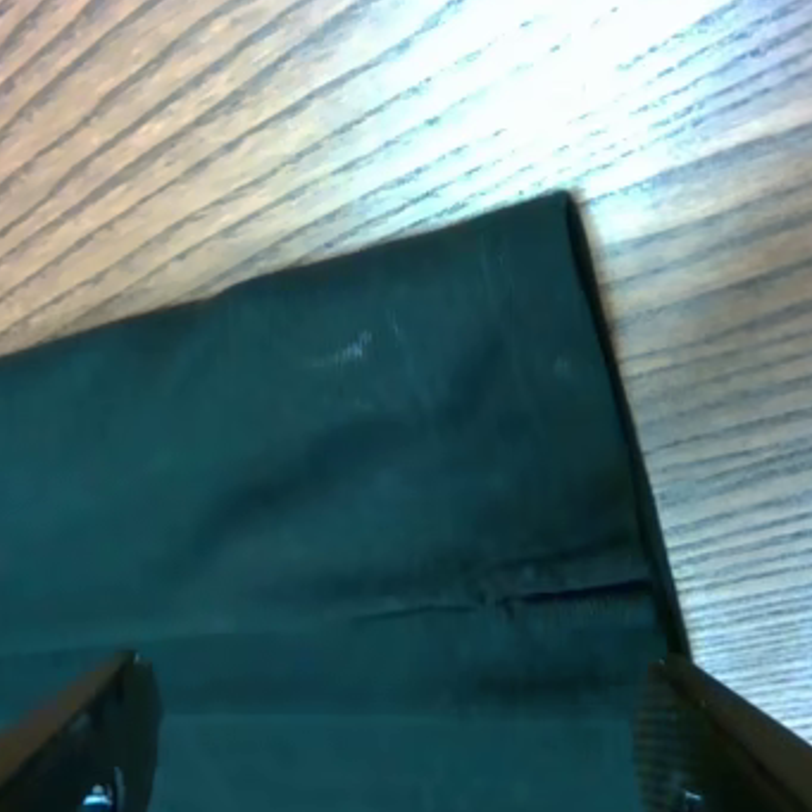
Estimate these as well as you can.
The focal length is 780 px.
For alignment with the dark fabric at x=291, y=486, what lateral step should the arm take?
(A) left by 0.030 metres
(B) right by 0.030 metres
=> (A)
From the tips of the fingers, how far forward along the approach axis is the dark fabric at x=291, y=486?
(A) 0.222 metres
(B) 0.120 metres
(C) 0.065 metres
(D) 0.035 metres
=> (B)
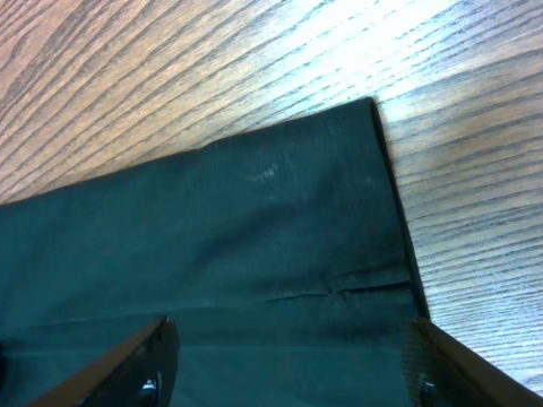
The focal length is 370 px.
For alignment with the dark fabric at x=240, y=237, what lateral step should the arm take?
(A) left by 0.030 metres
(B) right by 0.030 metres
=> (A)
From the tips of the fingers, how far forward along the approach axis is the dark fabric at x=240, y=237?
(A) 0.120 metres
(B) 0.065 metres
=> (A)
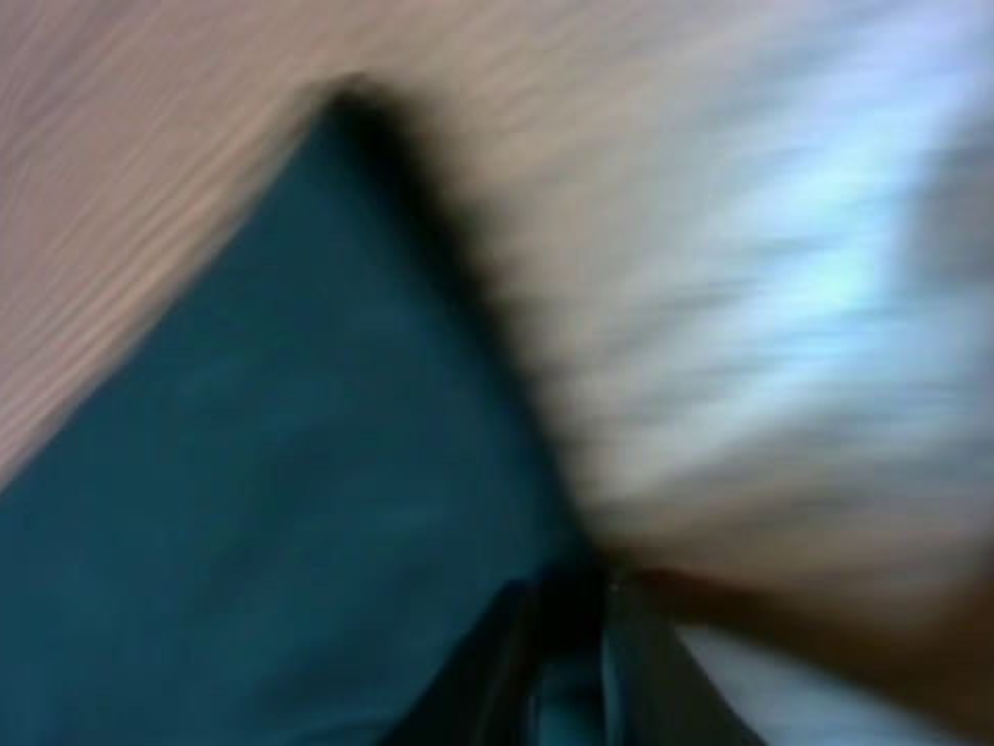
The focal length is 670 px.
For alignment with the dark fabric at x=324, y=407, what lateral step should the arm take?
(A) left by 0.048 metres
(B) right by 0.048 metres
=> (A)
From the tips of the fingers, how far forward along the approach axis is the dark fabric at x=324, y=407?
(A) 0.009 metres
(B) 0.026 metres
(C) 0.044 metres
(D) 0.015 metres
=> (C)
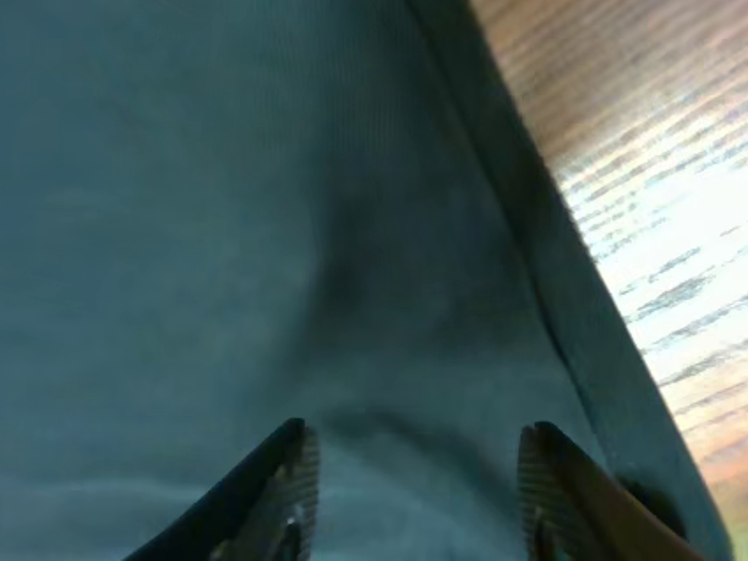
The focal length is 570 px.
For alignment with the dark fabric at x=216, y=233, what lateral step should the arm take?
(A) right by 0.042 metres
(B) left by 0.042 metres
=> (B)
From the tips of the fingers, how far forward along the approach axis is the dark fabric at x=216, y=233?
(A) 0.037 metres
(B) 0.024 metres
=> (A)
